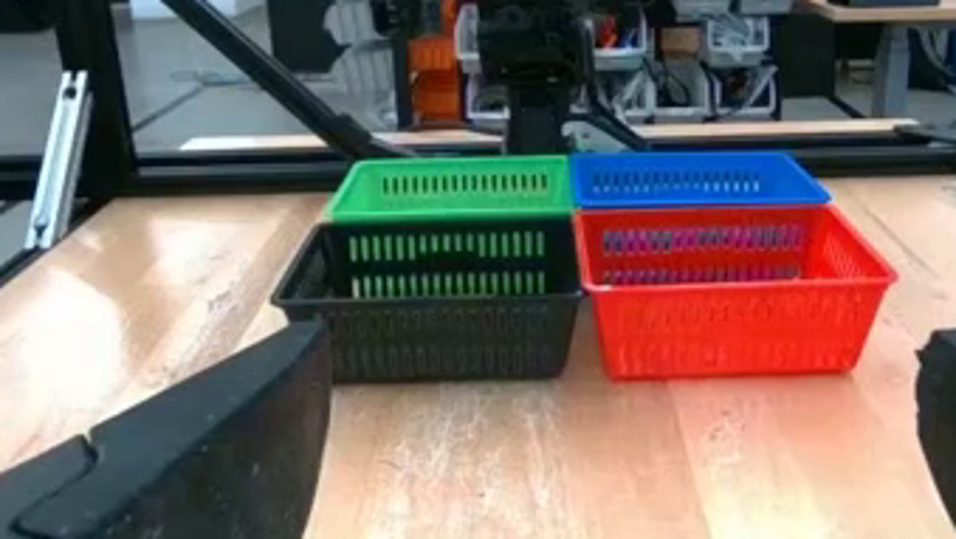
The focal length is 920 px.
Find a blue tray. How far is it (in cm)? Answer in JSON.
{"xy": [641, 179], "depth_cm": 60.7}
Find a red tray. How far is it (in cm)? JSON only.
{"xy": [734, 292], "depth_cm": 42.9}
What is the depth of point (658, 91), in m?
2.381
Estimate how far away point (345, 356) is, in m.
0.449
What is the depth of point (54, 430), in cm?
43.1
